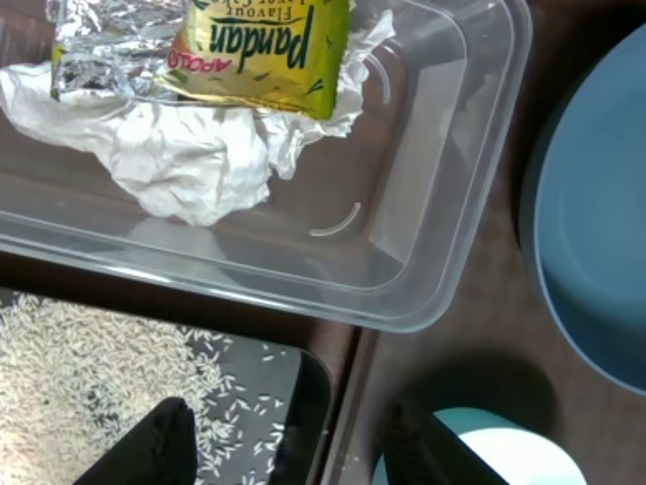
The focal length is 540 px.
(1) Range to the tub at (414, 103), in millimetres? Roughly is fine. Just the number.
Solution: 278
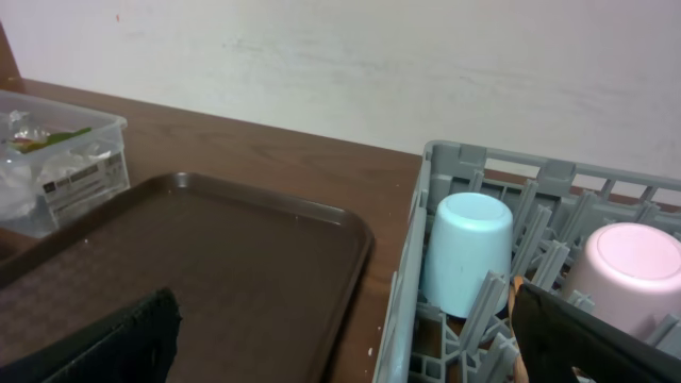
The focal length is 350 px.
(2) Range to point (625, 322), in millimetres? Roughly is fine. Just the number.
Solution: 230
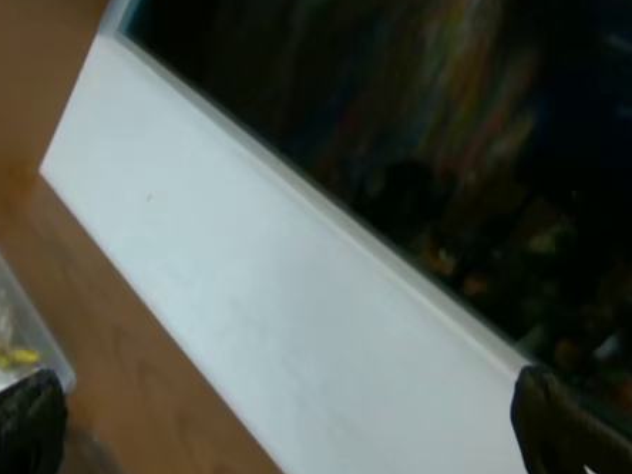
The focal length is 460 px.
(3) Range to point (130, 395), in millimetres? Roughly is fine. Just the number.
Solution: 673
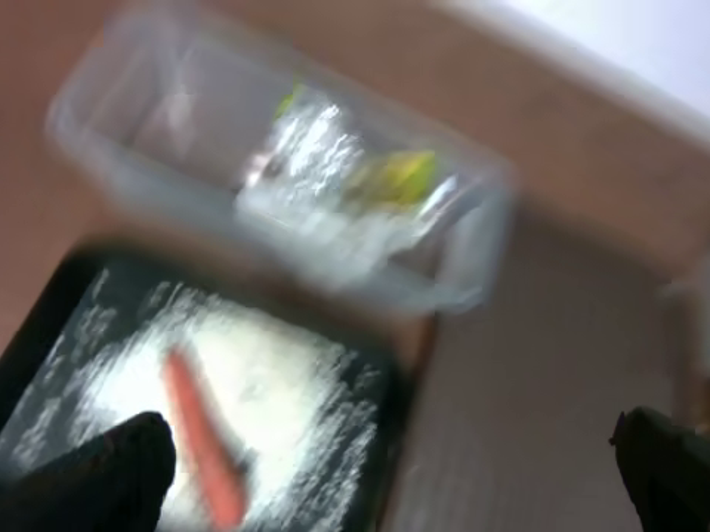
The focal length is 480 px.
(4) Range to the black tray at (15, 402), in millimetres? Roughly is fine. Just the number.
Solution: 346
